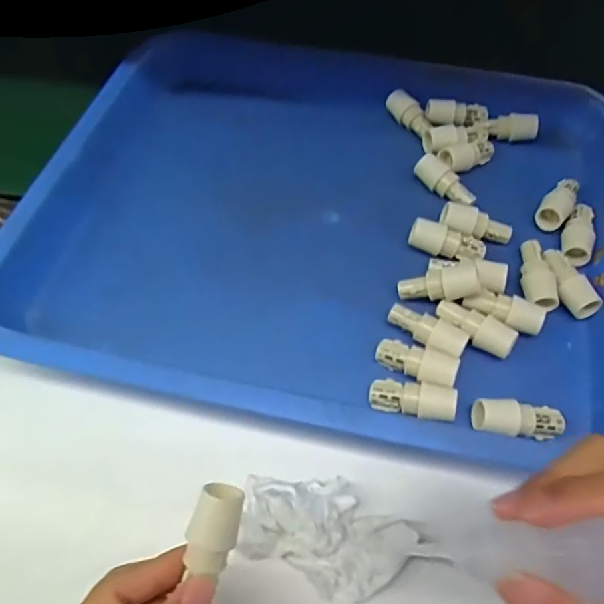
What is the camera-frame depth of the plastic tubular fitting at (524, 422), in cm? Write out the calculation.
Edge pixels: (470, 410), (565, 427)
Physical size across the view ≈ 5.9 cm
Size in the image = √((565 − 470)² + (427 − 410)²) = 97 px
Focal length ≈ 520 px
Distance from the camera = focal length × physical size / size in the image = 520 × 5.9 / 97 = 31.6 cm
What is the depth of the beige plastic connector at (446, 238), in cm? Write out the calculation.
Edge pixels: (410, 229), (483, 258)
Physical size across the view ≈ 5.7 cm
Size in the image = √((483 − 410)² + (258 − 229)²) = 79 px
Distance from the camera = focal length × physical size / size in the image = 520 × 5.7 / 79 = 37.5 cm
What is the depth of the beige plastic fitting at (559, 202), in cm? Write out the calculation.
Edge pixels: (577, 182), (537, 227)
Physical size across the view ≈ 4.7 cm
Size in the image = √((577 − 537)² + (227 − 182)²) = 60 px
Distance from the camera = focal length × physical size / size in the image = 520 × 4.7 / 60 = 40.7 cm
